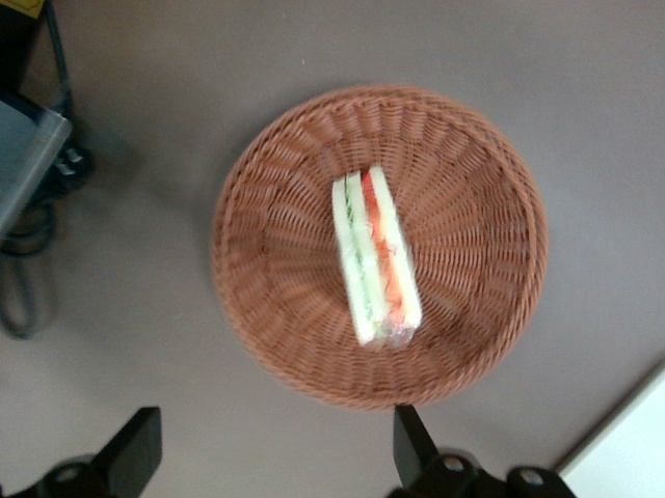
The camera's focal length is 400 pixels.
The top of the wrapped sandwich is 12 centimeters above the table.
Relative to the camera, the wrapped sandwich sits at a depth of 29 centimeters.
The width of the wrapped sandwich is 5 centimeters.
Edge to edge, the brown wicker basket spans 29 centimeters.
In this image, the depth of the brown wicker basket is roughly 37 centimeters.
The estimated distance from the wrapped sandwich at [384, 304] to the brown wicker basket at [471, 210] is 14 centimeters.
